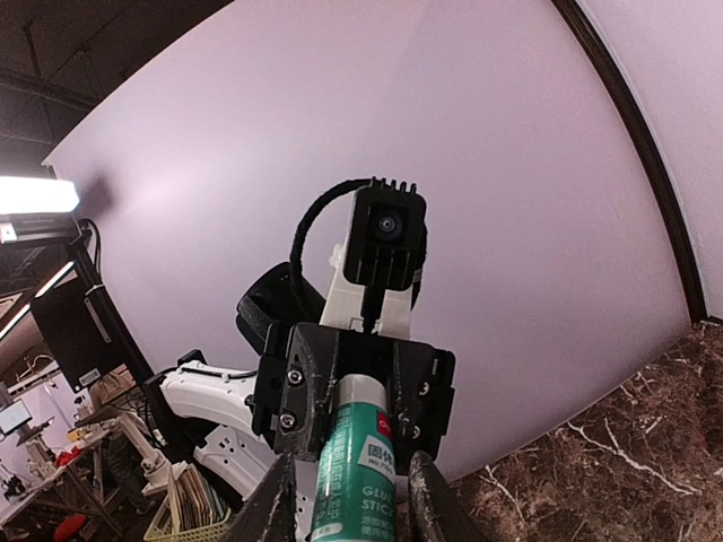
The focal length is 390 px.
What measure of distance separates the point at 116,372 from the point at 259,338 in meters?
0.651

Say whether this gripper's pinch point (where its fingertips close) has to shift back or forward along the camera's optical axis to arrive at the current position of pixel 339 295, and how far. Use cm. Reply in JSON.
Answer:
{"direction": "forward", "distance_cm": 11.1}

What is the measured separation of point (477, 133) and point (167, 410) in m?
0.599

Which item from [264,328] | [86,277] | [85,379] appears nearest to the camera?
[264,328]

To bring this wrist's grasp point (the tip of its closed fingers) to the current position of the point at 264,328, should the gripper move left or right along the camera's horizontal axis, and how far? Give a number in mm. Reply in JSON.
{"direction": "left", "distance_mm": 62}

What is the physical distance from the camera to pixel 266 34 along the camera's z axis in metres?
0.557

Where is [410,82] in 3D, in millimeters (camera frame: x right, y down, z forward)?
(94, -299, 559)

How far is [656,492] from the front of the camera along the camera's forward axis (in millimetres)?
327

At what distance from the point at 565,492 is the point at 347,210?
1.769 ft

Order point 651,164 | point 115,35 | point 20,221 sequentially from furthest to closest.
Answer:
point 115,35 > point 651,164 > point 20,221

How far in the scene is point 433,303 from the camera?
1.981 ft

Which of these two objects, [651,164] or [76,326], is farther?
[76,326]

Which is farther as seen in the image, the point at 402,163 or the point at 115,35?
the point at 115,35

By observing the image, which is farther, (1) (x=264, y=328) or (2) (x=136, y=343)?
(2) (x=136, y=343)

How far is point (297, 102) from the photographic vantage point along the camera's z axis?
1.878 feet

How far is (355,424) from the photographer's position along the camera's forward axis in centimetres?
11.2

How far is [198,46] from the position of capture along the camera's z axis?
1.849 ft

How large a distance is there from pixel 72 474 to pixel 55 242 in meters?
3.011

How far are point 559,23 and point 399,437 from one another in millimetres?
738

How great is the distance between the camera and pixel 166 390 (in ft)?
1.384

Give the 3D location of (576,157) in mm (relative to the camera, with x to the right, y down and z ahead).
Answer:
(380, -193, 558)

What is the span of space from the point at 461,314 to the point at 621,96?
48.7cm

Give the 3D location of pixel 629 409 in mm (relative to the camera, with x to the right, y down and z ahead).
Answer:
(453, 223, 490)

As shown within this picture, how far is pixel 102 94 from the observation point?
2.615m

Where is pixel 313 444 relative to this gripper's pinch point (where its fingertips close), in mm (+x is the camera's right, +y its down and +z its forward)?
(-12, 2, 19)

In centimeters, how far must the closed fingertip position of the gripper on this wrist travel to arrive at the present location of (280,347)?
11.5

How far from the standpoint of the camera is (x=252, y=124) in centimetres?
58.1
